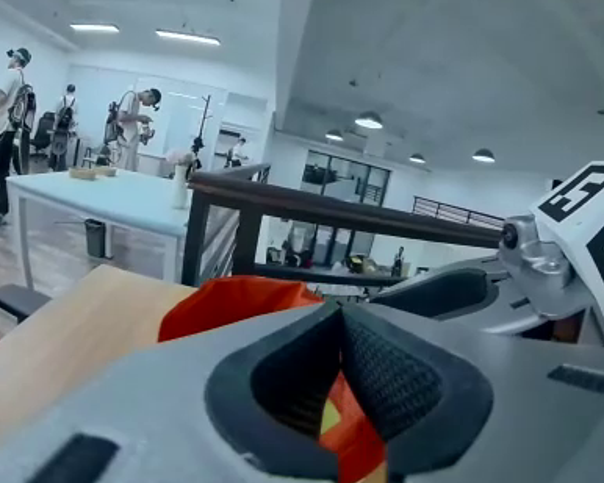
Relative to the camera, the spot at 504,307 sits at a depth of 10.2 cm.
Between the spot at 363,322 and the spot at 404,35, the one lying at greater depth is the spot at 404,35.
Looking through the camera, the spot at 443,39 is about 208.4 cm away.
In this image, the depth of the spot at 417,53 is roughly 258.2 cm.
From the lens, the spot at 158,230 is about 91.3 cm away.
